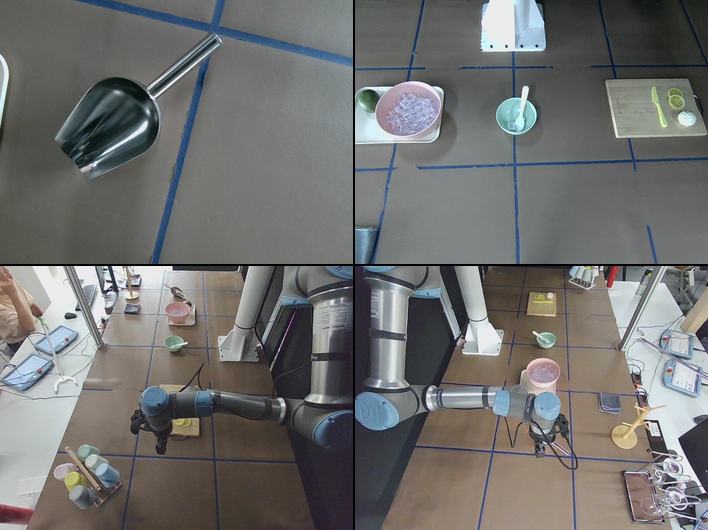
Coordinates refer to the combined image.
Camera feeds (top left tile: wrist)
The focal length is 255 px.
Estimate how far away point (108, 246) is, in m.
0.357
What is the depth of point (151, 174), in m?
0.342
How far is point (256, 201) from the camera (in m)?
0.340
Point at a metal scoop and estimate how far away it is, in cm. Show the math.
Location: (111, 129)
Edge pixels: (72, 159), (216, 33)
Apparent size = sqrt((216 - 72)**2 + (159 - 33)**2) = 191 px
Real size ~ 23.1 cm
Distance from the camera = focal length * real size / apparent size = 255 * 23.1 / 191 = 30.8 cm
